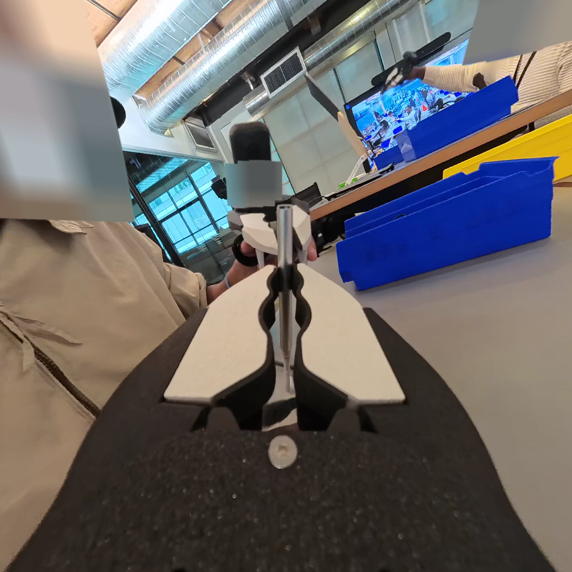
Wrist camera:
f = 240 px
### distance camera the slim silver hub at (284, 238)
a) 120 millimetres
b) 197 millimetres
c) 73 millimetres
a) 120 millimetres

### How much distance separates the camera from the surface at (161, 18)?
a) 2107 millimetres
b) 1413 millimetres
c) 948 millimetres
a) 2107 millimetres

### In terms of distance to the camera, which is greater: the surface at (514, 377) or the surface at (349, 169)?
a) the surface at (349, 169)
b) the surface at (514, 377)
a) the surface at (349, 169)

### What's the 3D distance the slim silver hub at (284, 238) to the surface at (163, 25)?
a) 1901 millimetres
b) 3270 millimetres
b) 3270 millimetres

### How far is the surface at (514, 377) located from the surface at (161, 18)?
a) 3339 millimetres
b) 2204 millimetres
a) 3339 millimetres

